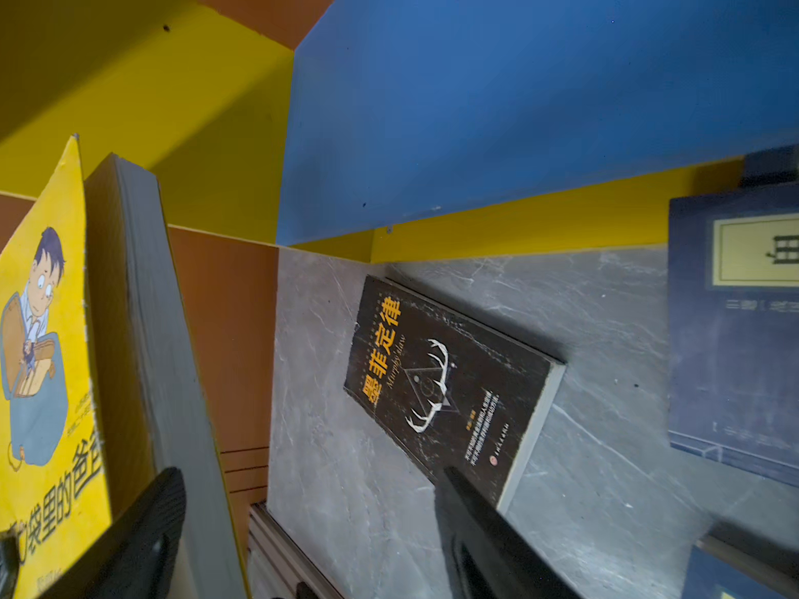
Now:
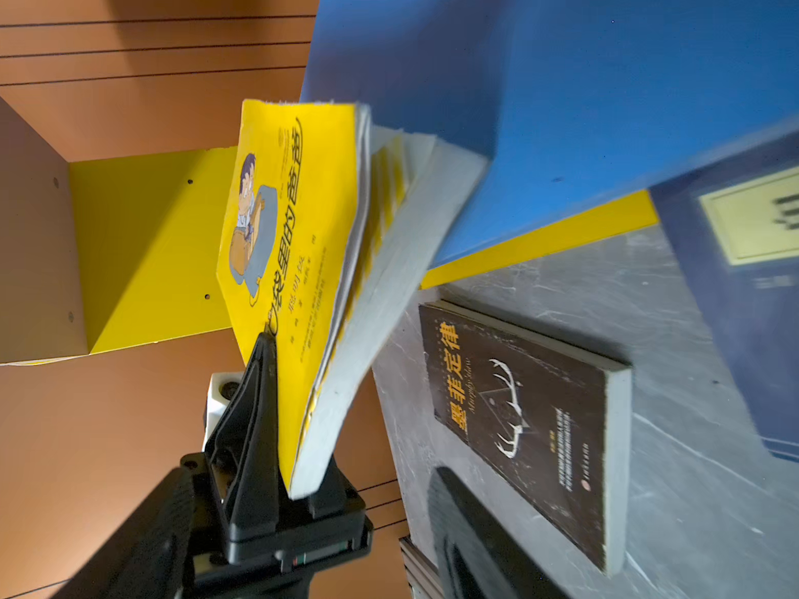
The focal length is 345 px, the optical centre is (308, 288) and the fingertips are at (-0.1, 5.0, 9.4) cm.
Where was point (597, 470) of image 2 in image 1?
[511, 447]
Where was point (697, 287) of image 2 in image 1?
[675, 298]
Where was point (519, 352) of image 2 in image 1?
[465, 336]
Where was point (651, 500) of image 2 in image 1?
[543, 477]
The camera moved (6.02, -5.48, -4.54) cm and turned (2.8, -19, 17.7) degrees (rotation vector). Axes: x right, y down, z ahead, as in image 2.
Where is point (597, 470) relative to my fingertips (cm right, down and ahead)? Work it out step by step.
In image 1: (511, 447)
Lens distortion: small
With the camera's turn undone = (511, 447) rotated by (-2.8, 19, -17.7) degrees = (785, 411)
Disparity in x = 785 - 597 = 188 px
Pixels from centre = 785 - 308 = 477 px
Depth = (focal length * move right - pixels from centre * move ahead) / disparity = (345 * 6.02 - 477 * (-4.54)) / 188 = (2076.9 - (-2165.58)) / 188 = 4242.48 / 188 = 22.6 cm
Right of the camera ~ 19.0 cm
Down from the camera ~ 11.2 cm
From the fingertips = (right, down, depth) - fingertips = (19.0, 11.2, 22.6) - (-0.1, 5.0, 9.4) = (19.1, 6.2, 13.2) cm
Between the fingers? no
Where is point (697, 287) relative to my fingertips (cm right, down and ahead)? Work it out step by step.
In image 1: (675, 298)
Lens distortion: small
With the camera's turn undone = (675, 298) rotated by (-2.8, 19, -17.7) degrees = (1040, 117)
Disparity in x = 1040 - 697 = 343 px
Pixels from centre = 1040 - 308 = 732 px
Depth = (focal length * move right - pixels from centre * move ahead) / disparity = (345 * 6.02 - 732 * (-4.54)) / 343 = (2076.9 - (-3323.28)) / 343 = 5400.18 / 343 = 15.7 cm
Right of the camera = (x - centre x) * depth / focal length = (697 - 308) * 15.7 / 345 = 17.7 cm
Down from the camera = (y - centre y) * depth / focal length = (287 - 288) * 15.7 / 345 = 0.0 cm
From the fingertips = (right, down, depth) - fingertips = (17.7, 0.0, 15.7) - (-0.1, 5.0, 9.4) = (17.8, -5.0, 6.3) cm
Between the fingers? no
